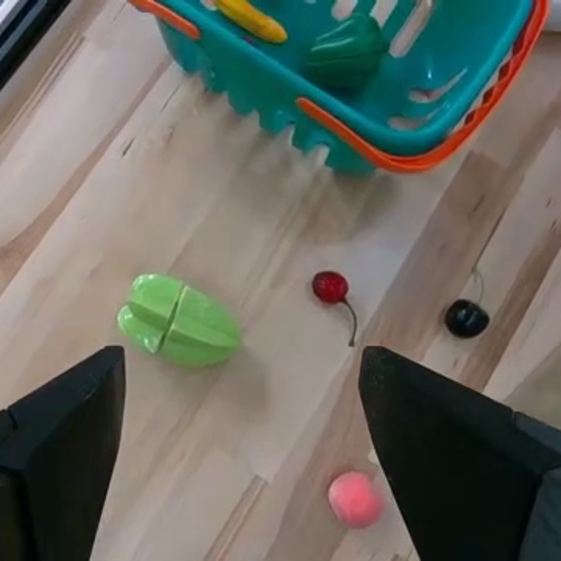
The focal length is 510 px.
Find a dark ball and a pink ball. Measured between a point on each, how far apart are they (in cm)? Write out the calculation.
Dark ball: at (465, 320), depth ≈ 33.2 cm
Pink ball: at (357, 505), depth ≈ 30.3 cm
Offset across the image ≈ 13.6 cm
Depth offset = 33.2 - 30.3 = 2.9 cm
Distance = sqrt(offset across the image^2 + depth offset^2) = sqrt(13.6^2 + 2.9^2) = 13.9 cm
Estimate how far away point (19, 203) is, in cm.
36.5
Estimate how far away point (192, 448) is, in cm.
33.3
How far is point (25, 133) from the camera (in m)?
0.375
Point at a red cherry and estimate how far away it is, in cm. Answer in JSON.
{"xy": [331, 287], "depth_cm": 33.9}
